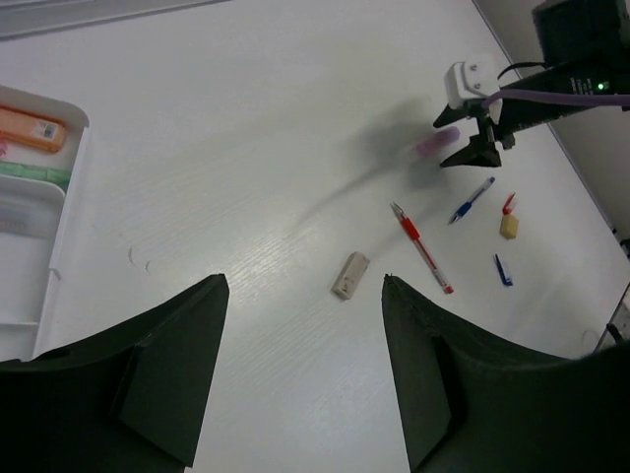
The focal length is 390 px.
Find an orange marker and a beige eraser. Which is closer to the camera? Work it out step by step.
Orange marker: at (31, 128), depth ~ 31.2 cm
Beige eraser: at (349, 275), depth ~ 42.5 cm
Compare the depths: 31.2 < 42.5
Answer: orange marker
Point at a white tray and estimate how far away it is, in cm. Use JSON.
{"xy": [61, 228], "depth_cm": 27.9}
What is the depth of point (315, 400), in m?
0.38
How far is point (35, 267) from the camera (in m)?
0.30
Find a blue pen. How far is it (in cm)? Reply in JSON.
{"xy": [472, 200], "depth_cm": 56.5}
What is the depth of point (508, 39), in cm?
79.9
